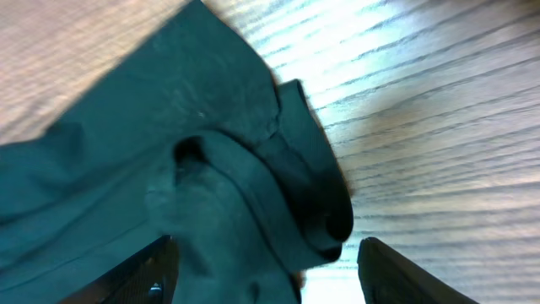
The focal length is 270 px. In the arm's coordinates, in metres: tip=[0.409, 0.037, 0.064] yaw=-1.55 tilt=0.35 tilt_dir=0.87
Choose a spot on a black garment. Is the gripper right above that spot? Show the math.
Black garment: pixel (186, 140)
Going straight down, the gripper lands at: (298, 188)
Offset right in the picture ≈ -0.070 m
Offset up in the picture ≈ 0.025 m
Picture right, in the arm's axes = (cos(yaw), sin(yaw)) = (cos(-1.55), sin(-1.55)) = (0.021, -1.000)
Picture up, in the arm's axes = (-sin(yaw), cos(yaw)) = (1.000, 0.021)
Move = offset right × picture right + offset up × picture up = -0.070 × (0.021, -1.000) + 0.025 × (1.000, 0.021) = (0.024, 0.071) m
Goal = tip + move = (0.409, 0.037) + (0.024, 0.071) = (0.433, 0.108) m
Distance to move = √(0.024² + 0.071²) = 0.075 m
Lined up (within 0.02 m)? 0.075 ≥ 0.02, so no
